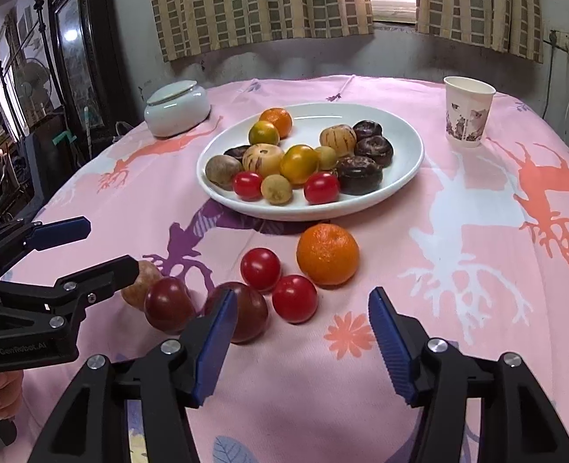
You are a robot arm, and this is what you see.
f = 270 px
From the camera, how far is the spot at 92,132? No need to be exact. 125 cm
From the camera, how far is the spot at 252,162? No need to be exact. 26 cm
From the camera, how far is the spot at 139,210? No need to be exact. 31 cm
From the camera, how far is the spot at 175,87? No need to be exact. 44 cm
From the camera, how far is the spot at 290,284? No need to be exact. 17 cm
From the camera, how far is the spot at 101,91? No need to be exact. 103 cm
